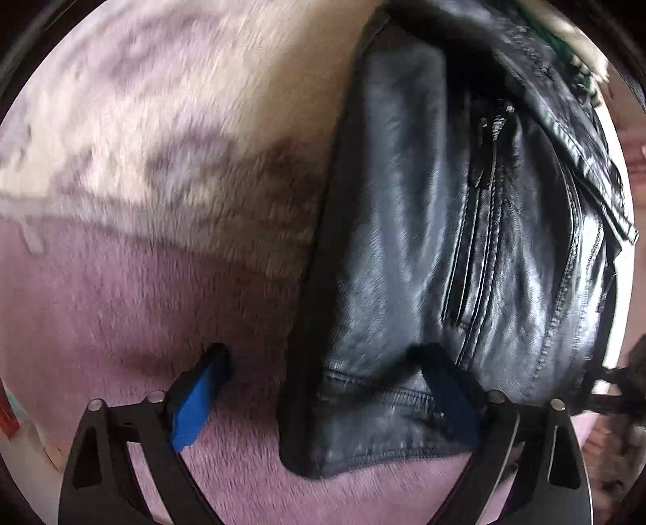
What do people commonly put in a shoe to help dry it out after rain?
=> Crumpled newspaper
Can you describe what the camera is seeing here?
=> A dark, shiny garment with stitched seams and a zip lies on a soft, fuzzy fabric in purple and cream. Two dark gripper fingers reach in from the bottom of the view, and the image has a curved dark border at its corners.
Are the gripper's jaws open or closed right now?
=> They are open.
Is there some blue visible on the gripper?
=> Yes, there is blue on the gripper's fingertip.
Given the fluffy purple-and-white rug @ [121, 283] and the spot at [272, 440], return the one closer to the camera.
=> The fluffy purple-and-white rug @ [121, 283].
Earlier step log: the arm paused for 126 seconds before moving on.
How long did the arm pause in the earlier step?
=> It paused for 126 seconds.
